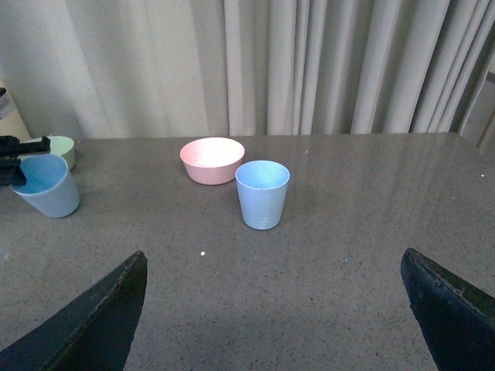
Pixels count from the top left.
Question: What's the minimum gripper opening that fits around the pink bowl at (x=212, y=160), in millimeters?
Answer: Somewhere near 112 mm.

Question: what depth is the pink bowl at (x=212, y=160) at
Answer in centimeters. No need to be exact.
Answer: The camera is 62 cm from the pink bowl at (x=212, y=160).

